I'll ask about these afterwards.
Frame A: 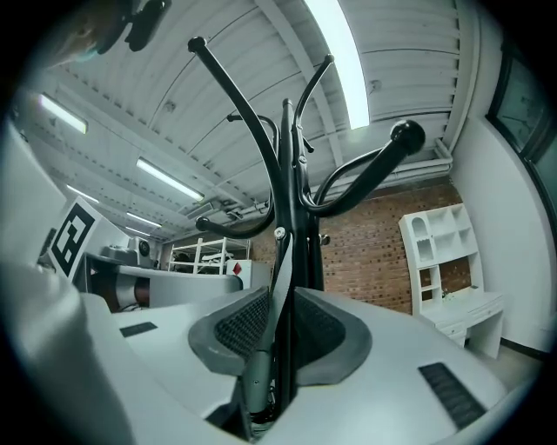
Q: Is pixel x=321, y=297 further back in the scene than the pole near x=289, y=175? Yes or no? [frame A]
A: no
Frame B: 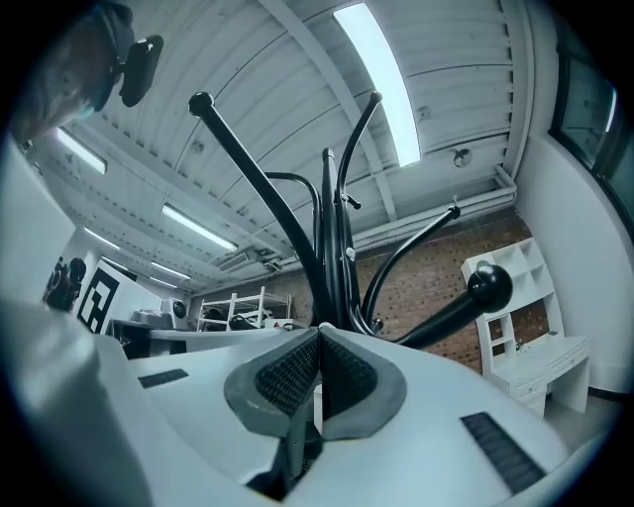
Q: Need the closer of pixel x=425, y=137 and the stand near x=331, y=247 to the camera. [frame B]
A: the stand near x=331, y=247
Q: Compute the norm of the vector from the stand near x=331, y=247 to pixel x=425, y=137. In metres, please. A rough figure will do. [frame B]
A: 1.8 meters
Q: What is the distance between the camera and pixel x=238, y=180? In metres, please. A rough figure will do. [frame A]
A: 2.3 meters
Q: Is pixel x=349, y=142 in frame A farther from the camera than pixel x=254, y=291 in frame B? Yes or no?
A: no
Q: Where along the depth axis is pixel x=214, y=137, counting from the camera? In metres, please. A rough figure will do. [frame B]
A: 1.1 meters
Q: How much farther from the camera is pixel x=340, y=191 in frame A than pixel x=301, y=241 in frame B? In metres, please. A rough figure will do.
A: 1.8 meters
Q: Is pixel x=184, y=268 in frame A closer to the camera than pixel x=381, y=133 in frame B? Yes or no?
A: no
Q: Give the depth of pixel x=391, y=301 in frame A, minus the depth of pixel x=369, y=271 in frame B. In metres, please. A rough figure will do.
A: -0.8 meters
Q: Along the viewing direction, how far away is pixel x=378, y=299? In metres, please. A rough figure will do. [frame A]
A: 1.4 meters
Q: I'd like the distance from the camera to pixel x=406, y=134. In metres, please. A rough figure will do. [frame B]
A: 0.8 meters
